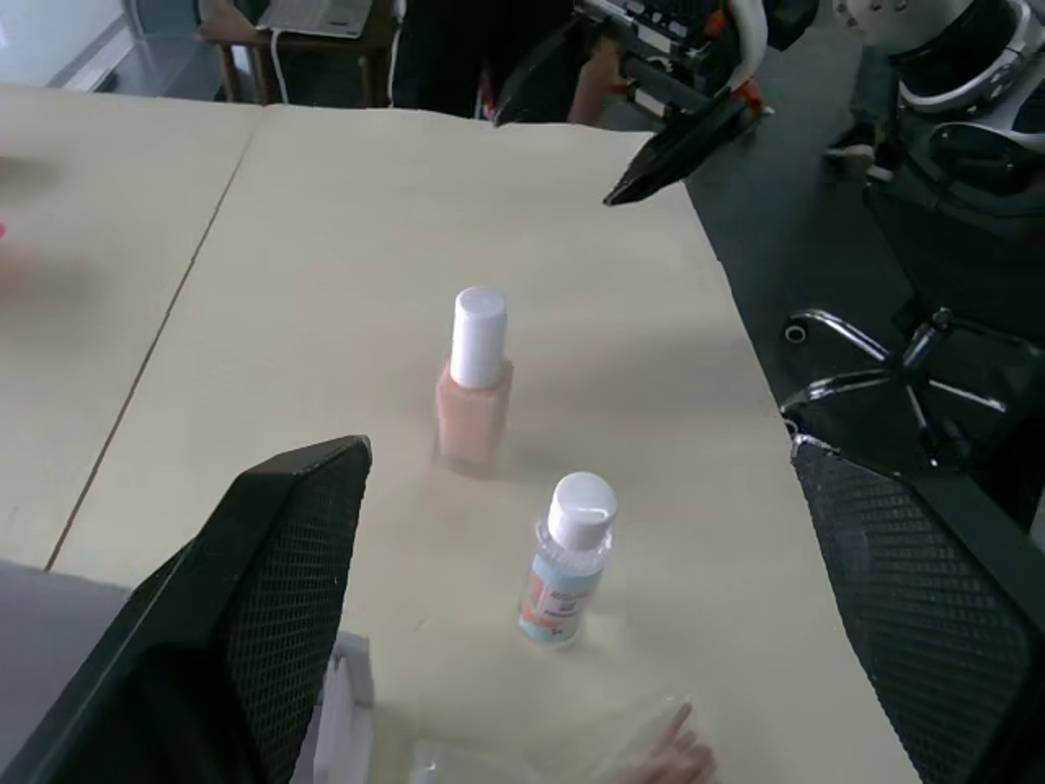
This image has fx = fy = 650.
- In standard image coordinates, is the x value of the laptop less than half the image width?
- Yes.
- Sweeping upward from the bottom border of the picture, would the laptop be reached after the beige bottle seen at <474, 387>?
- Yes.
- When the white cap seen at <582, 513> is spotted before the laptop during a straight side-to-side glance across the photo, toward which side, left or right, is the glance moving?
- Left.
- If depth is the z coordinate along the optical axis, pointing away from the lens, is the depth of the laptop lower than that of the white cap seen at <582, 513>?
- No.
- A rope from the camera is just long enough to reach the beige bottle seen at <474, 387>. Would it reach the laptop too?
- No.
